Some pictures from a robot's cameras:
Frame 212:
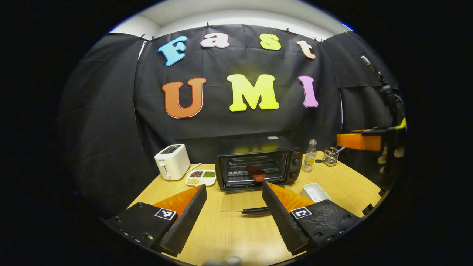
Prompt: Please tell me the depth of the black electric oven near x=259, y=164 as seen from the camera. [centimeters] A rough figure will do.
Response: 54 centimeters

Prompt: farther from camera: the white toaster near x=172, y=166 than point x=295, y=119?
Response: No

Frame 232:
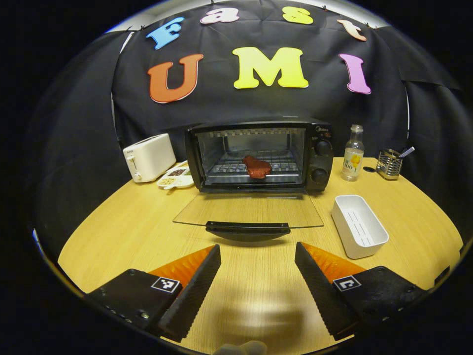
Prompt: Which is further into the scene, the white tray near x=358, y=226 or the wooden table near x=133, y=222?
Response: The wooden table

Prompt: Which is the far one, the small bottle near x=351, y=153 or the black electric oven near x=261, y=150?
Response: The black electric oven

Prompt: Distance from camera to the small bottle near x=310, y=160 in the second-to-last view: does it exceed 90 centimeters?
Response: No

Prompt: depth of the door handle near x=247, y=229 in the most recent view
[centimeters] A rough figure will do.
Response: 22 centimeters

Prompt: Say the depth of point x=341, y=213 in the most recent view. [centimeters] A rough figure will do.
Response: 22 centimeters

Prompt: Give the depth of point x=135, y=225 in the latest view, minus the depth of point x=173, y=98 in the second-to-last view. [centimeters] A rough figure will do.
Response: -35 centimeters

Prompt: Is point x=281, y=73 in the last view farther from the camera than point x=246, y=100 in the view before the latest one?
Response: No

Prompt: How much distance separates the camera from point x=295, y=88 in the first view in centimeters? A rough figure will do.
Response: 69 centimeters

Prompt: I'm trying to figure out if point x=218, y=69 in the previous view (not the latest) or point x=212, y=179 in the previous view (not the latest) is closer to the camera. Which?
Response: Point x=212, y=179 in the previous view (not the latest)

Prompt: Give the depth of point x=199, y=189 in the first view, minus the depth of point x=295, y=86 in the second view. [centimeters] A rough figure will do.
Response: -40 centimeters

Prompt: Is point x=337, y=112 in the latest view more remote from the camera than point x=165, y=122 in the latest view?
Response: No

